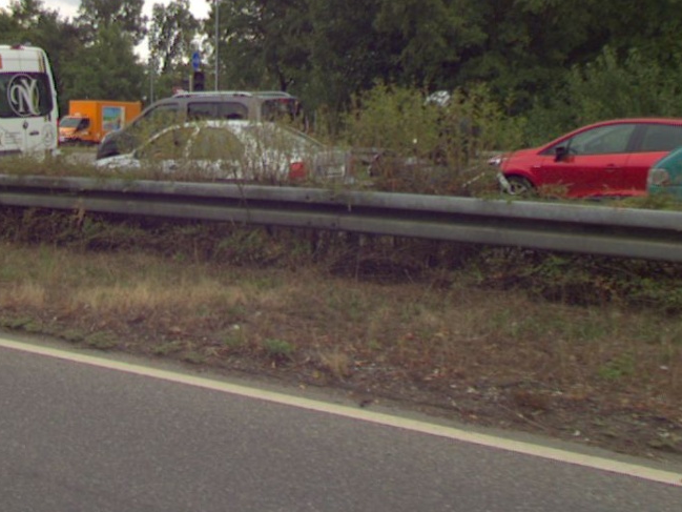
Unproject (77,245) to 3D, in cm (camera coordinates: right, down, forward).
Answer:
(-250, -7, 982)

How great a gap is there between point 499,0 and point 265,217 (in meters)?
27.5

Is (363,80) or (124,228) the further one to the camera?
(363,80)

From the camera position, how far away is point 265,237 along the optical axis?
29.2ft

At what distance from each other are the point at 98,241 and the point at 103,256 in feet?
0.75

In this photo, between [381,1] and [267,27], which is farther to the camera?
[267,27]

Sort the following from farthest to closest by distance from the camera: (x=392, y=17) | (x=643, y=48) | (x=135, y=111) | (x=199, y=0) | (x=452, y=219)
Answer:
1. (x=199, y=0)
2. (x=643, y=48)
3. (x=392, y=17)
4. (x=135, y=111)
5. (x=452, y=219)

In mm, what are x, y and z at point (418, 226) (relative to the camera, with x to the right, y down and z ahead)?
(527, -210, 7648)

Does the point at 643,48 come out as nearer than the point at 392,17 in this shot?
No

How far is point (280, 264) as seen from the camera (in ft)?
27.2

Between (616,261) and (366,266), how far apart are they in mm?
1783

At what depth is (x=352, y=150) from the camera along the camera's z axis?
8.56 metres

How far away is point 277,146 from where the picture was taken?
8.63 m

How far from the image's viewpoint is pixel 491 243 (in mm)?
7337

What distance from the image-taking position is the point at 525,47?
1458 inches

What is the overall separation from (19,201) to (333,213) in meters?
3.57

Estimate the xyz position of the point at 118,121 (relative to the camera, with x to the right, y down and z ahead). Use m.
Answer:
(-2.06, -1.19, 9.50)

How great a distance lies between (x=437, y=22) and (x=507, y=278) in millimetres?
25778

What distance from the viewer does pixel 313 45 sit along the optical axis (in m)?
38.8

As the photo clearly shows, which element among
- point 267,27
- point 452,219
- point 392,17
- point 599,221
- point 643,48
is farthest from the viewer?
point 267,27

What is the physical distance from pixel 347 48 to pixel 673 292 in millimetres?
33705

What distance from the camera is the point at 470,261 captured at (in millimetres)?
7975

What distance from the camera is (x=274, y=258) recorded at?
8.31 m
